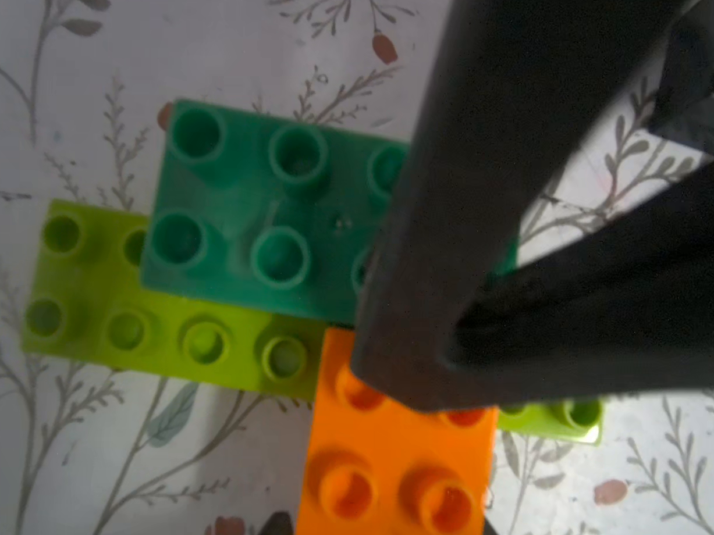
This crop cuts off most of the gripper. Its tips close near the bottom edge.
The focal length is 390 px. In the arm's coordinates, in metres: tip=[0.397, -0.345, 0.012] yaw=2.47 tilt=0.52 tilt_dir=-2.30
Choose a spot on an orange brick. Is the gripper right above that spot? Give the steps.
Orange brick: pixel (396, 508)
Going straight down, the gripper lands at: (383, 530)
Error right in the image ≈ 0.002 m
Error up in the image ≈ 0.015 m
Image right, in the arm's axes = (cos(yaw), sin(yaw)) = (cos(2.47), sin(2.47)) = (-0.783, 0.622)
Image up, in the arm's axes = (-sin(yaw), cos(yaw)) = (-0.622, -0.783)
Move = error right × image right + error up × image up = 0.002 × (-0.783, 0.622) + 0.015 × (-0.622, -0.783) = (-0.011, -0.011) m
New position = tip + move = (0.397, -0.345) + (-0.011, -0.011) = (0.386, -0.356) m
Distance to move = √((-0.011)² + (-0.011)²) = 0.016 m
Lined up (within 0.02 m)? 0.016 < 0.02, so yes
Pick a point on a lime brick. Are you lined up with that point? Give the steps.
Lime brick: pixel (164, 333)
Going straight down, the gripper lands at: (383, 530)
Error right in the image ≈ -0.047 m
Error up in the image ≈ 0.045 m
Image right, in the arm's axes = (cos(yaw), sin(yaw)) = (cos(2.47), sin(2.47)) = (-0.783, 0.622)
Image up, in the arm's axes = (-sin(yaw), cos(yaw)) = (-0.622, -0.783)
Move = error right × image right + error up × image up = -0.047 × (-0.783, 0.622) + 0.045 × (-0.622, -0.783) = (0.009, -0.064) m
New position = tip + move = (0.397, -0.345) + (0.009, -0.064) = (0.406, -0.409) m
Distance to move = √(0.009² + (-0.064)²) = 0.065 m
Lined up (within 0.02 m)? 0.065 ≥ 0.02, so no
